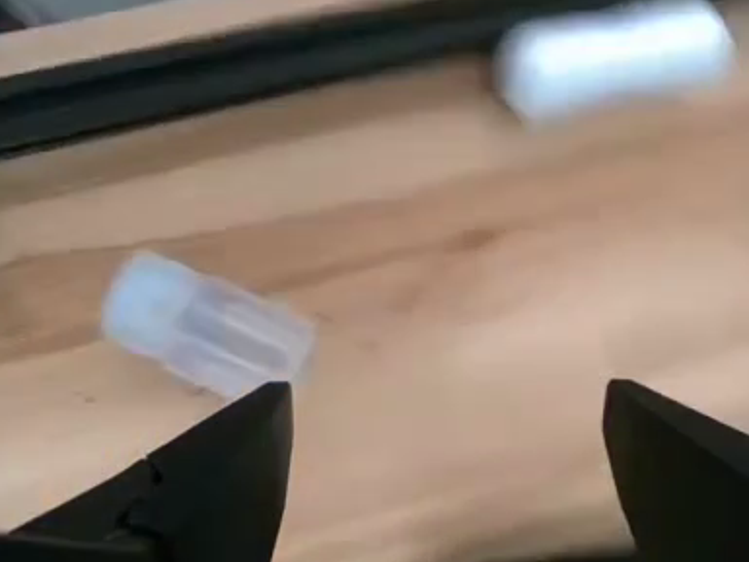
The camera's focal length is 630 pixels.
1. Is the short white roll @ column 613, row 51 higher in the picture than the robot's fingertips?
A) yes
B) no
A) yes
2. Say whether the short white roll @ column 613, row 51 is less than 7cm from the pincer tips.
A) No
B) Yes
A) No
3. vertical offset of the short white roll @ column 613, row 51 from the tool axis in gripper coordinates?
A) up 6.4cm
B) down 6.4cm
A) up 6.4cm
